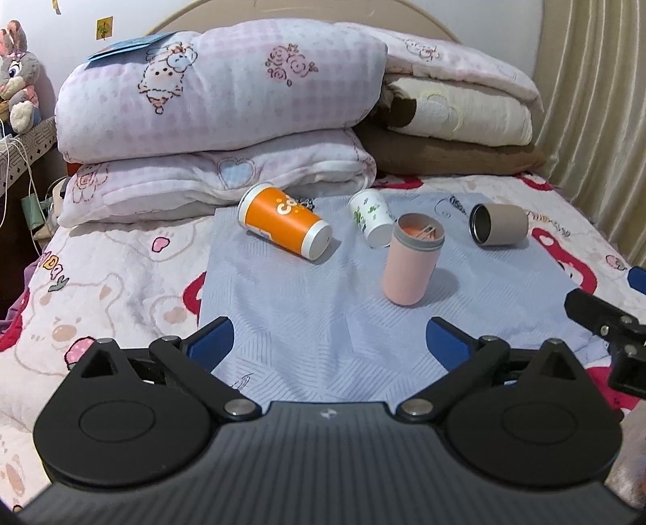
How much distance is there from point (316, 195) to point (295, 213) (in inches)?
6.19

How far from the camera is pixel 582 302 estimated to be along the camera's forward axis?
0.391ft

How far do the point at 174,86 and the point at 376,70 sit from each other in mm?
347

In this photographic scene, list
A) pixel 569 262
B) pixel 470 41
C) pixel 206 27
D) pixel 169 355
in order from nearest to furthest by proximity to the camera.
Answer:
1. pixel 169 355
2. pixel 569 262
3. pixel 206 27
4. pixel 470 41

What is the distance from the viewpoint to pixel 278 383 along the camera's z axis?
0.291 metres

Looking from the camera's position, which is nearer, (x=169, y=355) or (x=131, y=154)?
(x=169, y=355)

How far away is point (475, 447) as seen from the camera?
0.044m

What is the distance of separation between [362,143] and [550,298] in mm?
527

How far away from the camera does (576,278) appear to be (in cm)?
47.3

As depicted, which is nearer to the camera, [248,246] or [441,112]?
[248,246]

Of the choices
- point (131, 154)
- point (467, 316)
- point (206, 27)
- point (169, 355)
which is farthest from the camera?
point (206, 27)

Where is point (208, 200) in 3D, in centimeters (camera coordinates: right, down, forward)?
(-21.7, -9.2, 51.9)

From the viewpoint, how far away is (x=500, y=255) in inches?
18.86

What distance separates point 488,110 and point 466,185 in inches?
8.46

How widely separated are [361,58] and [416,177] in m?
0.360

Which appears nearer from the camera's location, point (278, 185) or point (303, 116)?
point (303, 116)

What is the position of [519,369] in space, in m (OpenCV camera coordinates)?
(0.067, 0.041, 0.083)

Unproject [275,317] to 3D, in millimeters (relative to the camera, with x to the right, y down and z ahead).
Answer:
(-64, 83, 361)

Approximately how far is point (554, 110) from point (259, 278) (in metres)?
1.417

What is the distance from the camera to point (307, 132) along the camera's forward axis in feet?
1.752

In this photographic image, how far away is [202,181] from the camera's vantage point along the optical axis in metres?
0.494

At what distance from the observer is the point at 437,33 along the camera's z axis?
84.2 centimetres

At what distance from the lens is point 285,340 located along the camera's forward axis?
33.6 centimetres
